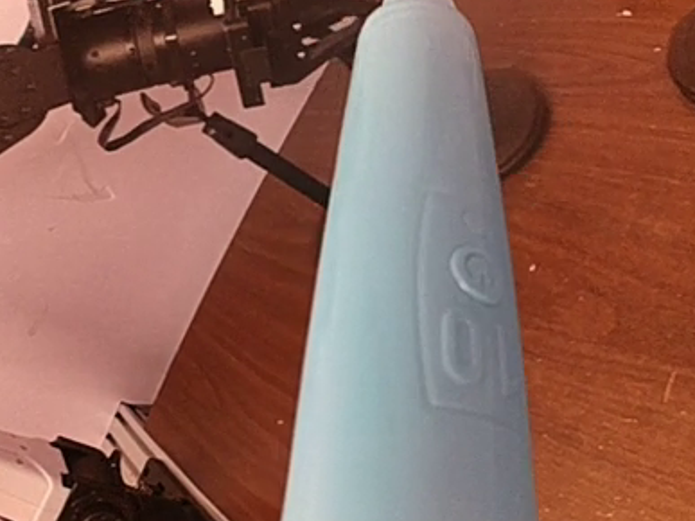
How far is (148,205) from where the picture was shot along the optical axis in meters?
0.669

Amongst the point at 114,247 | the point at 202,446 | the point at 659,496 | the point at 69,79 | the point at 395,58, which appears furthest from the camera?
the point at 114,247

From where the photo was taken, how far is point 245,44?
13.17 inches

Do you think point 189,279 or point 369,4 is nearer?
point 369,4

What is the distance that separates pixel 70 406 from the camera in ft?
2.142

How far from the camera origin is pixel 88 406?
0.667 metres

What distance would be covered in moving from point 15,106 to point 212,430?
362 millimetres

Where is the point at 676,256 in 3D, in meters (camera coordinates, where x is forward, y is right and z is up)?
(0.339, 0.202, 0.004)

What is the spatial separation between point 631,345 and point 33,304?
1.897 feet

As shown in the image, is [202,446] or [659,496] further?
[202,446]

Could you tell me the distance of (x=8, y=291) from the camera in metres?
0.583

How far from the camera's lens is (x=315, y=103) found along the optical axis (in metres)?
0.681

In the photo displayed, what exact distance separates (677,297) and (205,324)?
0.472 meters

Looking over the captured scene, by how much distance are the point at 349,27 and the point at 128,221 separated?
0.391 metres

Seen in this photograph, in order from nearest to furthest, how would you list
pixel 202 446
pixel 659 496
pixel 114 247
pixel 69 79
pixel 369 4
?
1. pixel 659 496
2. pixel 69 79
3. pixel 369 4
4. pixel 202 446
5. pixel 114 247

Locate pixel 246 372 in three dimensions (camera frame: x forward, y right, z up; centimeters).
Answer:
(56.1, -9.5, -10.5)

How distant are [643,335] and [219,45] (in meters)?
0.308

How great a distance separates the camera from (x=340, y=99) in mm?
648

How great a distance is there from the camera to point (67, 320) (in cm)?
63.2

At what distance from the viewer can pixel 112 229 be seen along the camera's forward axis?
2.119 feet

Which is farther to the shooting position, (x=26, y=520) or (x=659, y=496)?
(x=26, y=520)

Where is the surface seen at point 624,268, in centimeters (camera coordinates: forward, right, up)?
(36.0, 17.5, -0.4)

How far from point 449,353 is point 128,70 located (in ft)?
1.071
